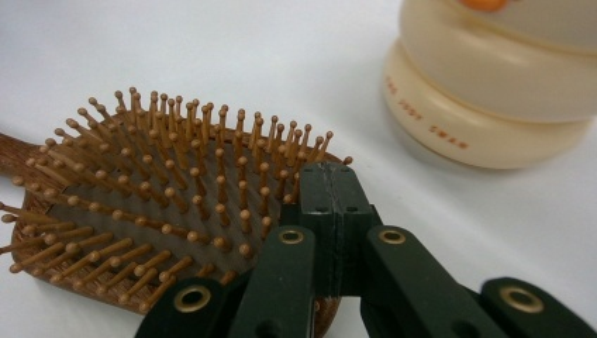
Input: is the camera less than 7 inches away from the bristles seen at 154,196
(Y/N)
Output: Y
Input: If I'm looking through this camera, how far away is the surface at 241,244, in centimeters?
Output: The depth is 10 centimeters.
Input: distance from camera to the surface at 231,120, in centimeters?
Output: 17 centimeters, roughly.
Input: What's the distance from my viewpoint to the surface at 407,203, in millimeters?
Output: Close to 142 millimeters.
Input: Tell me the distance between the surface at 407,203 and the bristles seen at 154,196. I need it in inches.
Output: ~4 inches
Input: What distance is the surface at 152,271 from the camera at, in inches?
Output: Maybe 4 inches.
